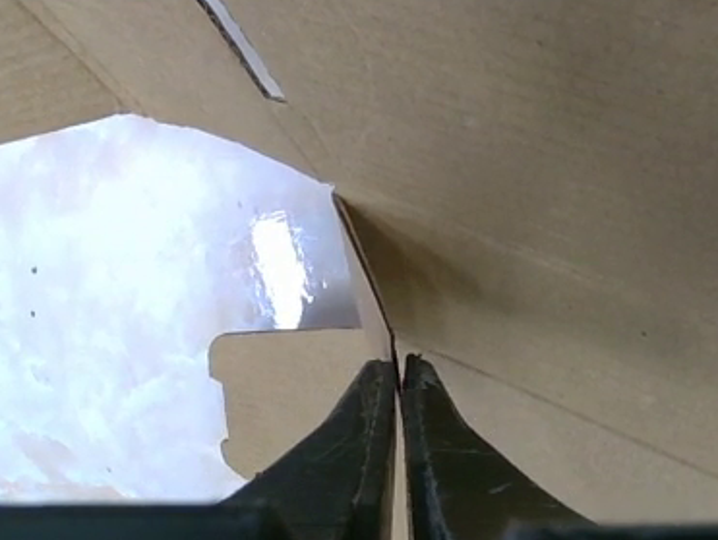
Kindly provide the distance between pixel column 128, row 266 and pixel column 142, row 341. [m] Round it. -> I'd say 0.03 metres.
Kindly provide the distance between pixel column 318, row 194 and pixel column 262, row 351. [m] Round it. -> I'd say 0.05 metres.
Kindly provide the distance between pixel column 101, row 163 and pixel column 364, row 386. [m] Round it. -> I'd say 0.17 metres.
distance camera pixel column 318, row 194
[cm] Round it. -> Maybe 23 centimetres.
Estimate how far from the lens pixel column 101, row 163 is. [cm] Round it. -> Around 26 centimetres.
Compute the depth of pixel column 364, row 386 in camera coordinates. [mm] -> Approximately 128 millimetres.
